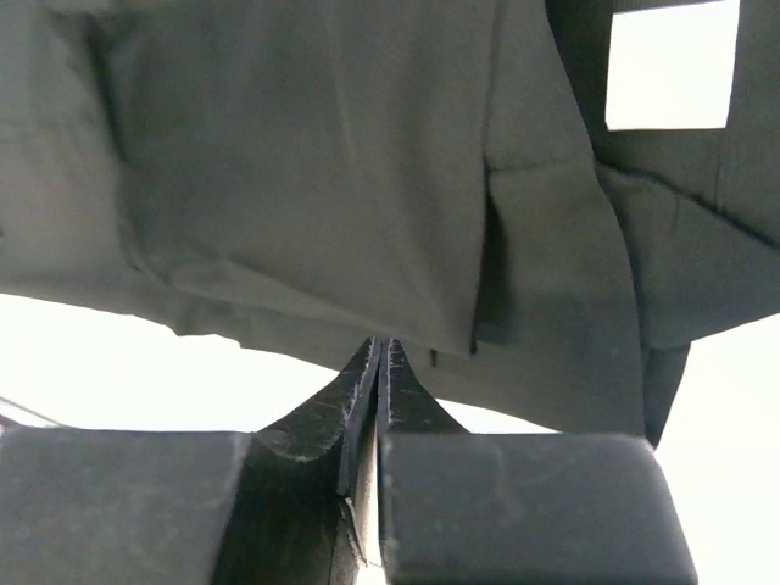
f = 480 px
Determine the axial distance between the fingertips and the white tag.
That'd be 57 mm.

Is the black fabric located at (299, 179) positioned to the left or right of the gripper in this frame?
left

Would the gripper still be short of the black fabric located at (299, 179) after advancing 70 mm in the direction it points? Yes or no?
Yes

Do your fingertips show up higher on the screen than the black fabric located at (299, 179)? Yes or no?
No.

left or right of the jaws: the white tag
Right, I think.

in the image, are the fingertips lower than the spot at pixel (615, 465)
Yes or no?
No.

